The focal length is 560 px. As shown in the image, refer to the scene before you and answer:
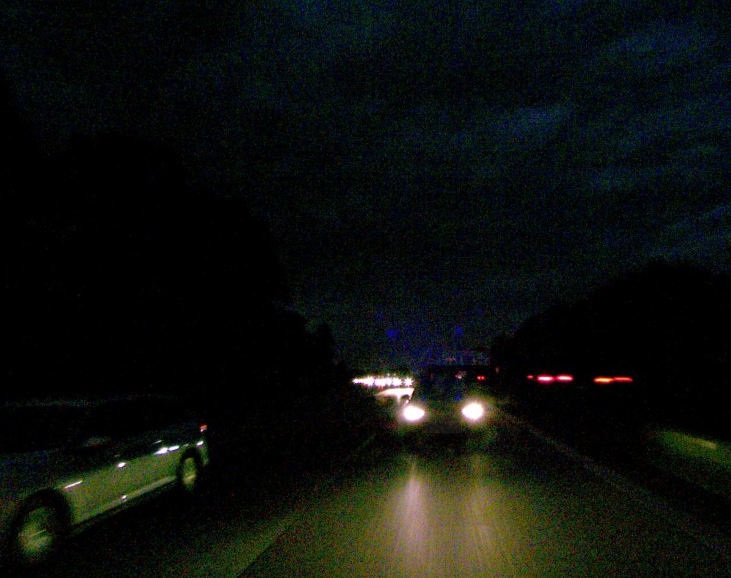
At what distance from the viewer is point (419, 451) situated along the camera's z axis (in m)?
11.6

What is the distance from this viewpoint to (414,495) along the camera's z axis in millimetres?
7276

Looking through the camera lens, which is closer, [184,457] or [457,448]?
[184,457]

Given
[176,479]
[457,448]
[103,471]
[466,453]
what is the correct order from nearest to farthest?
[103,471]
[176,479]
[466,453]
[457,448]

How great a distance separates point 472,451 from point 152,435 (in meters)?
6.56

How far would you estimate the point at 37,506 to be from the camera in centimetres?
473

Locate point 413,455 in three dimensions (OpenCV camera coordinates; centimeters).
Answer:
(96, 336, 1097)

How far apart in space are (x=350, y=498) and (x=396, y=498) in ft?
2.06

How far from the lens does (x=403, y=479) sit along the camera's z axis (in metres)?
8.50

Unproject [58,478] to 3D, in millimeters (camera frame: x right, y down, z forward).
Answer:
(-2703, 1684, 5135)

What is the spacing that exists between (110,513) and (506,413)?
17.7m

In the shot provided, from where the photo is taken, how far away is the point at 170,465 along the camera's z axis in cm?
687

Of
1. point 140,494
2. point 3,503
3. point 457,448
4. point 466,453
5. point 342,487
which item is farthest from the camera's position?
point 457,448

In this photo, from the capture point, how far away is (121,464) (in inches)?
236

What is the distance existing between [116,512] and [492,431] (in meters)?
11.0

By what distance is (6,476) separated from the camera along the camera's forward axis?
16.5 ft

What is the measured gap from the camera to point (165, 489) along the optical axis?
676cm

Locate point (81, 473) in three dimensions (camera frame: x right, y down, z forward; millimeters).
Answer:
(-2643, 1740, 5402)

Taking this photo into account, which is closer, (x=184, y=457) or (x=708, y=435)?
(x=708, y=435)

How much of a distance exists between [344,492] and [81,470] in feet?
11.6

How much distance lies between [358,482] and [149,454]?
322 cm

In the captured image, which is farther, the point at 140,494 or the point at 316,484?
the point at 316,484

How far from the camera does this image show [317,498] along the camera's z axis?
7.54 meters
